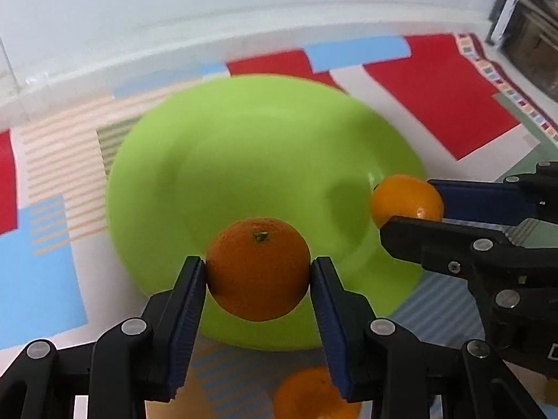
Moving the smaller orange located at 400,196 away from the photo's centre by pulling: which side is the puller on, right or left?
right
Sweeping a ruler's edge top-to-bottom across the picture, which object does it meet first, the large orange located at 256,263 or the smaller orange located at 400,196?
the smaller orange
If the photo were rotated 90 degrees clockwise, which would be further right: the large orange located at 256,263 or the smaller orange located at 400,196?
the smaller orange
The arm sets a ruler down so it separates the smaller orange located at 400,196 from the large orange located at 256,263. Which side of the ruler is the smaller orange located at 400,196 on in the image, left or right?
right
